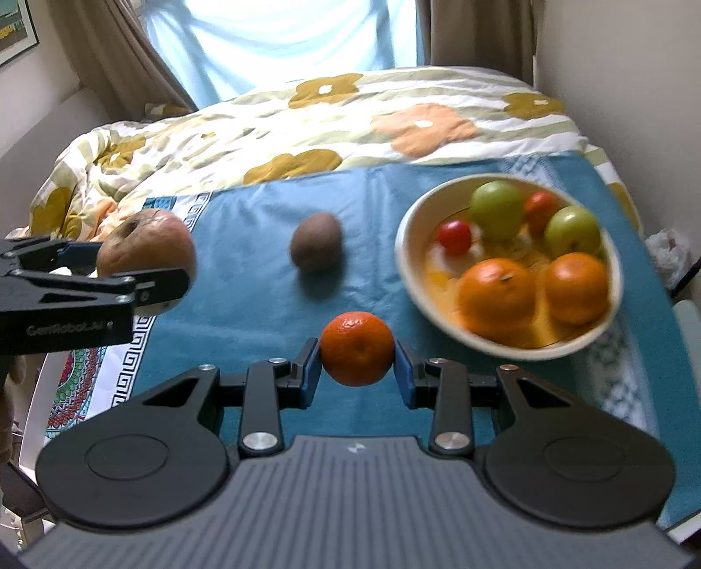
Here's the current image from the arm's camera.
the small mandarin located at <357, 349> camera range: 13 cm.
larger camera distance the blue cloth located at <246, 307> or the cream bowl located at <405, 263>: The blue cloth.
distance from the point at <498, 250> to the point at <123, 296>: 28 cm.
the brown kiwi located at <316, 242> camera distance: 28 cm.
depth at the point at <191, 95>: 138 cm.
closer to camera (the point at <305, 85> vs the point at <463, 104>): The point at <463, 104>.
